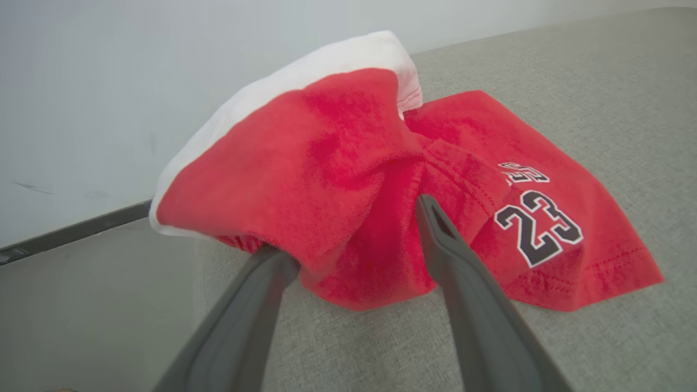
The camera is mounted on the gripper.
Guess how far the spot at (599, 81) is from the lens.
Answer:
About 10.8 inches.
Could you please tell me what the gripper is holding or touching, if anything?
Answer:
The gripper's jaws are at a piece of fabric clothing with a printed number on it.
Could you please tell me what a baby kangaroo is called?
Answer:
A baby kangaroo is called a joey.
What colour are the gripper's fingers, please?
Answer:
The gripper's fingers are dark grey.
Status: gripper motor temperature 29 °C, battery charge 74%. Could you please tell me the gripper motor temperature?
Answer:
The gripper motor temperature is 29 °C.
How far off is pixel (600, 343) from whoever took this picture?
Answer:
About 4.9 inches.
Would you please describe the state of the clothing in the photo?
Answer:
Crumpled and partly folded over
